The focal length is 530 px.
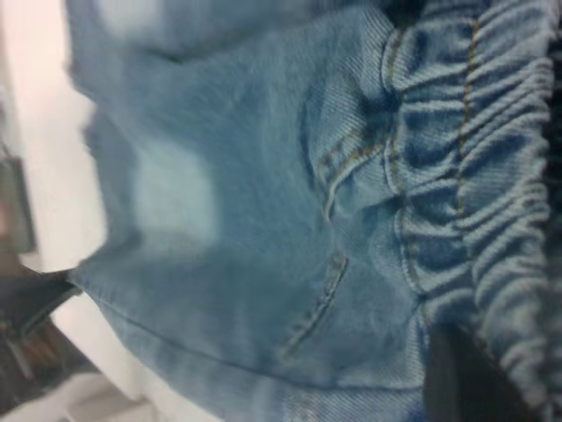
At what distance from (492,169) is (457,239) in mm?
17

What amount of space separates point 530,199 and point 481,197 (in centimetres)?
1.0

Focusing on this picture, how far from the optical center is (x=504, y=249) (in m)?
0.110

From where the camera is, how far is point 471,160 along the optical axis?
0.118 m

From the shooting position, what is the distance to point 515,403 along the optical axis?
9.0 centimetres

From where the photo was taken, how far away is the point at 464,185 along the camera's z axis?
119 mm

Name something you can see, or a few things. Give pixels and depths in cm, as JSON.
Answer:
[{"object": "waistband", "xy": [474, 176], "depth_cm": 11.8}]

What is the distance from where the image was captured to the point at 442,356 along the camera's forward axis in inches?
4.32

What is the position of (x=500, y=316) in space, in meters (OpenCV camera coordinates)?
(0.046, 0.020, 0.110)

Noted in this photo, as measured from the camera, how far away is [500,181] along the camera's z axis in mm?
113

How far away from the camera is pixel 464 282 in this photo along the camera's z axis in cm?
11.8

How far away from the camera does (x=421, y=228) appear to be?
129 millimetres

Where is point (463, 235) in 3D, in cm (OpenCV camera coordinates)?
(4.1, 0.4, 11.8)

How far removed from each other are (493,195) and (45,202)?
637 mm
